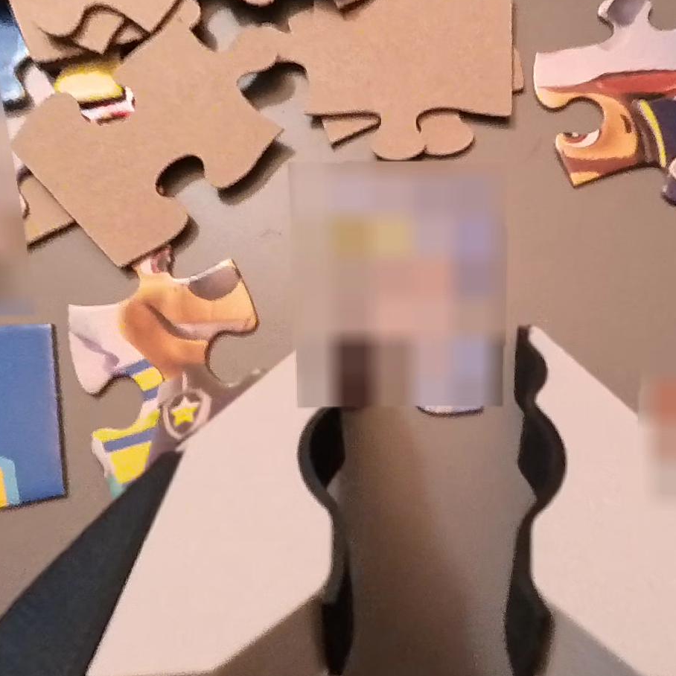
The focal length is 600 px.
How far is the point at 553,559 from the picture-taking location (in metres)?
0.070

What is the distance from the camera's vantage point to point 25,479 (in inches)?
6.38

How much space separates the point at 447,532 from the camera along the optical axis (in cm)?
14.2

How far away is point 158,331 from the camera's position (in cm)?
16.9

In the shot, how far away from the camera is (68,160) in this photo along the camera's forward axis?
18.2 centimetres

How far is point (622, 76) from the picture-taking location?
0.170 metres

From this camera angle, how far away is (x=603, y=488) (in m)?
0.080

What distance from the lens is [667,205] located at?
0.158 m
